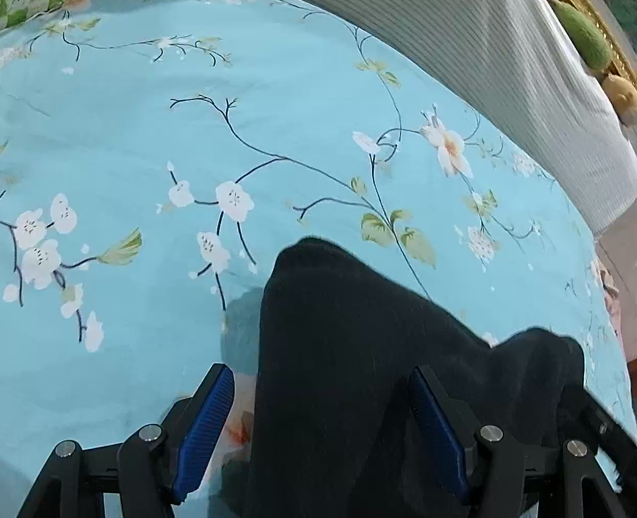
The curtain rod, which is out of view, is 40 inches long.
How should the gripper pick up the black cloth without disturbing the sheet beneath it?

Pinch a raised fold and lift gently

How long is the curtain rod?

The curtain rod is 40 inches long.

Am I right that the spot at (294, 360) is closer to the camera than the light blue floral bedsheet at pixel (172, 146), or not? True or false?

True.

Not the pixel distance, the real one: how far is the spot at (183, 172) from the spot at (267, 123)? A rough figure will do.

0.10 metres.

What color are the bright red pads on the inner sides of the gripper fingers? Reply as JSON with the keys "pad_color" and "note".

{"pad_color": "blue", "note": "The pads are blue, not bright red."}

Let me check the distance from the light blue floral bedsheet at pixel (172, 146) to the spot at pixel (353, 378). A rough figure will do.

0.19 metres.

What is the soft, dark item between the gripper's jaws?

A piece of black fabric

From the camera's point of view, is the spot at (90, 95) or the spot at (530, 245) farther away?

The spot at (530, 245).

